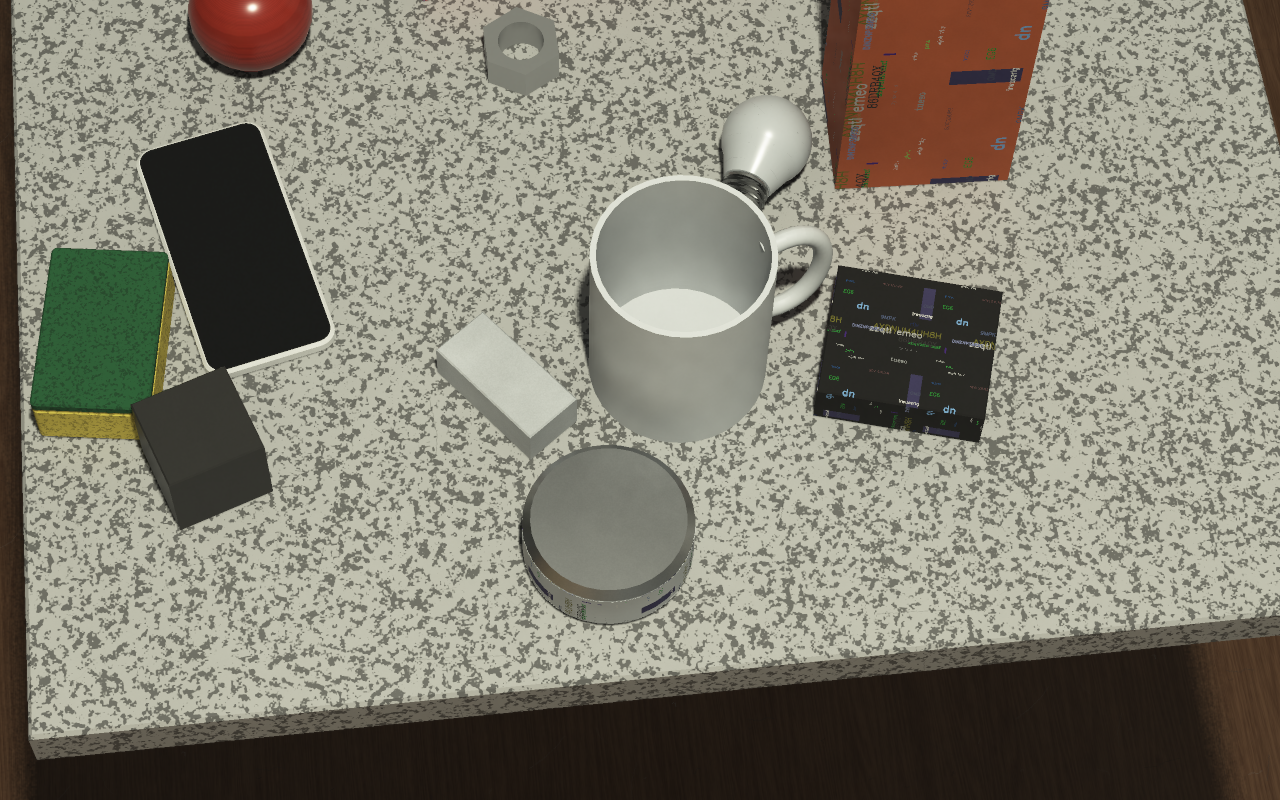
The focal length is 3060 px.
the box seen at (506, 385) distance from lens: 1.54 m
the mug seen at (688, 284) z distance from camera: 1.59 m
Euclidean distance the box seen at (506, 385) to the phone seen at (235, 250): 0.17 m
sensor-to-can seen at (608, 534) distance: 1.49 m
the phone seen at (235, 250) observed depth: 1.59 m
